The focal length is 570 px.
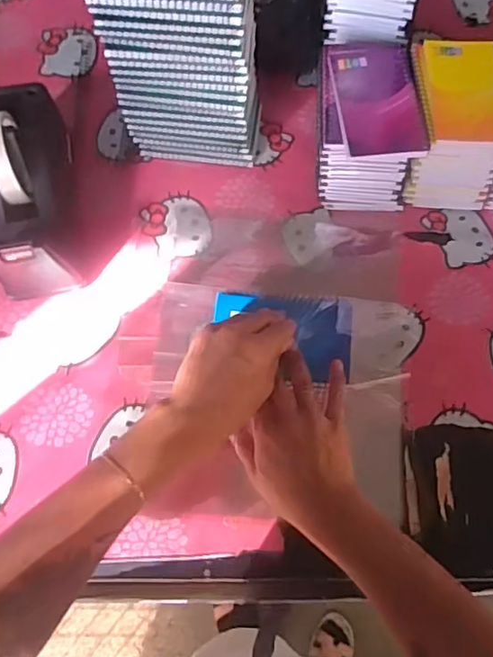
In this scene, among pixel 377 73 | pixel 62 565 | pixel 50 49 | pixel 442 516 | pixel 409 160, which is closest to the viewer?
pixel 62 565

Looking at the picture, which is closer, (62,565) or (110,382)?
(62,565)

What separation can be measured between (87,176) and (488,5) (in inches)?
23.21

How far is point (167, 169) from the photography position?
2.272 ft

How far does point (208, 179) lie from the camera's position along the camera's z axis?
2.250 feet

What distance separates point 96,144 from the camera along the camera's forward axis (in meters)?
0.707

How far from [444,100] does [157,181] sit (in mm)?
332

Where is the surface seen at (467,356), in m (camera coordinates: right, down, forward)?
(0.235, 0.030, 0.586)

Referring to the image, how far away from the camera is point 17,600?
37.0 cm

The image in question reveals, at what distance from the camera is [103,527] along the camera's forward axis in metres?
0.408

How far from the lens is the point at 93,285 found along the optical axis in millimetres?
633

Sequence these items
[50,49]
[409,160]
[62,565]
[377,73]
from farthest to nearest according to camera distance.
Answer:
[50,49], [377,73], [409,160], [62,565]

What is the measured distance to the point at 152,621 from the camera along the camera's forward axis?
1.354 m

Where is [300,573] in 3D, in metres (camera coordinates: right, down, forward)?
(0.052, 0.226, 0.527)

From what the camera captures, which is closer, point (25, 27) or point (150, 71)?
point (150, 71)

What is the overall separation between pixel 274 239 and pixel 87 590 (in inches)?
15.48

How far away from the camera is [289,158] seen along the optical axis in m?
0.682

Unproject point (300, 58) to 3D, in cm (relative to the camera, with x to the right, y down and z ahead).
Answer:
(7.0, -34.4, 72.7)

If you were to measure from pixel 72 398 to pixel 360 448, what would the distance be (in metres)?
0.298

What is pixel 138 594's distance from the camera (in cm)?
53.7

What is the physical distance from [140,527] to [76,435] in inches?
4.39

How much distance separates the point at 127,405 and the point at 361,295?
27.2cm

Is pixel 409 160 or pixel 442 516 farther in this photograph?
pixel 409 160
